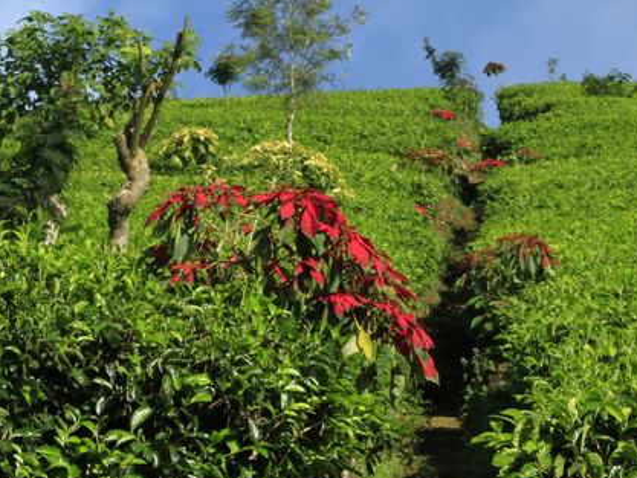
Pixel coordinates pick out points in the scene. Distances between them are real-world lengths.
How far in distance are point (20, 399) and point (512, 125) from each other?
3338cm

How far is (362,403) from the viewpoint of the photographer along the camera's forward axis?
832 cm

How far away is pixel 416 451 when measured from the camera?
37.7ft

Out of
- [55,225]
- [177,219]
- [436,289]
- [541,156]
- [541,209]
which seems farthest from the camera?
[541,156]

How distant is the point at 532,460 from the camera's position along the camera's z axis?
6.43 metres

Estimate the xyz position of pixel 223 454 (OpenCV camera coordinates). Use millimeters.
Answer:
(-670, 1571, 7743)

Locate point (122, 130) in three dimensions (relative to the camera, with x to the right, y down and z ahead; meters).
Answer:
(-2.25, -1.28, 12.58)

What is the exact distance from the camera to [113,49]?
1288 centimetres

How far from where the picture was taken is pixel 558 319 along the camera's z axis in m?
10.3

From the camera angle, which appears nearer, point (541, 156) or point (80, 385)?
point (80, 385)

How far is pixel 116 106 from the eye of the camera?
42.9 feet

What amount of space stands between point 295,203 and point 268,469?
2.25 m

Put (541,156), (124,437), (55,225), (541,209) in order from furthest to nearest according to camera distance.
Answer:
1. (541,156)
2. (541,209)
3. (55,225)
4. (124,437)

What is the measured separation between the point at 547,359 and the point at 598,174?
16371 mm

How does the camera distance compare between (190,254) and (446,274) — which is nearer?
(190,254)

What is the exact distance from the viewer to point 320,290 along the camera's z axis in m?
8.93

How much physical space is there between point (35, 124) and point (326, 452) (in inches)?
246

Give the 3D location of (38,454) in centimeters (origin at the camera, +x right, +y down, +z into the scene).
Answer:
(-182, 142, 723)

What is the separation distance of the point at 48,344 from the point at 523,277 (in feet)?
25.3

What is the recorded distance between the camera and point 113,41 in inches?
506

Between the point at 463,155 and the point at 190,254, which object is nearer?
the point at 190,254

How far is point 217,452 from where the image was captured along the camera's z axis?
306 inches

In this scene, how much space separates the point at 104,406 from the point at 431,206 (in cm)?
1583
